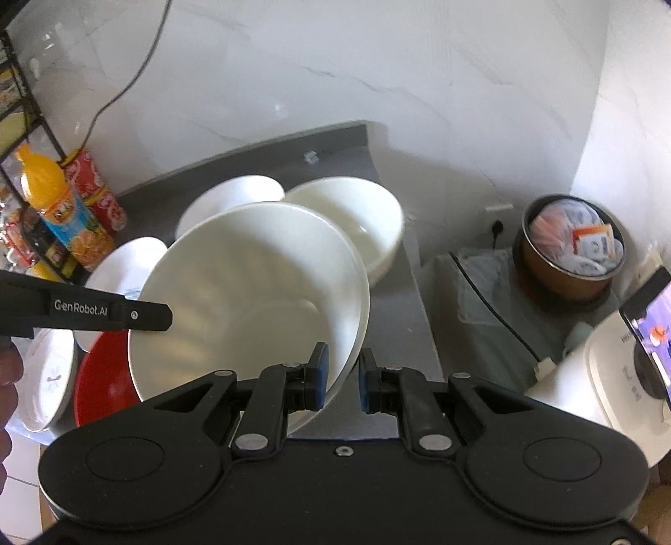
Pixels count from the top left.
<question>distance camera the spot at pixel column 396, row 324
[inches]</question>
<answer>12.1</answer>
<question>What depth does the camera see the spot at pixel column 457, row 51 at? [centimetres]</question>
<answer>39.2</answer>
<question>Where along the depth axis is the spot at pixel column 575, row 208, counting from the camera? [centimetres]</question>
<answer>48.4</answer>
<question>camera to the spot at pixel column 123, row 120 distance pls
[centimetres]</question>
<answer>40.1</answer>
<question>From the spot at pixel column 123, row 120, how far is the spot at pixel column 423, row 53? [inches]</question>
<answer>21.0</answer>
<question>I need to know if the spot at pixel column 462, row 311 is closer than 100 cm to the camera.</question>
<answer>yes</answer>
